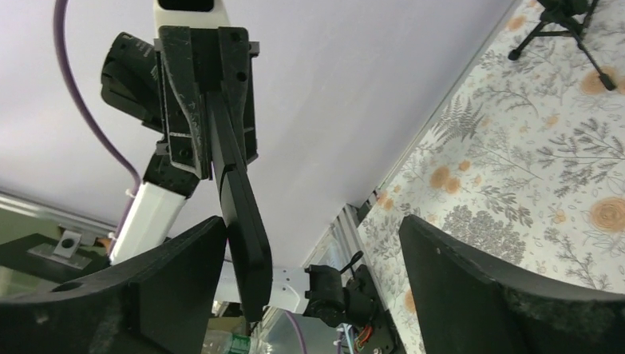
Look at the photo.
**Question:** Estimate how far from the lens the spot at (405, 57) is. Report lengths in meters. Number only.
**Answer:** 0.732

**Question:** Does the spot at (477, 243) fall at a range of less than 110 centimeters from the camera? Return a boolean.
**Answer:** true

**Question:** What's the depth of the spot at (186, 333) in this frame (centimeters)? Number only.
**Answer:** 10.2

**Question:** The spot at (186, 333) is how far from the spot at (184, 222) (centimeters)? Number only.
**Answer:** 80.9

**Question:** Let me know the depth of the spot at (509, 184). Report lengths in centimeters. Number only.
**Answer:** 49.0

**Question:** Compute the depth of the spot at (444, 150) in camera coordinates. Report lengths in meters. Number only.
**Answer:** 0.644

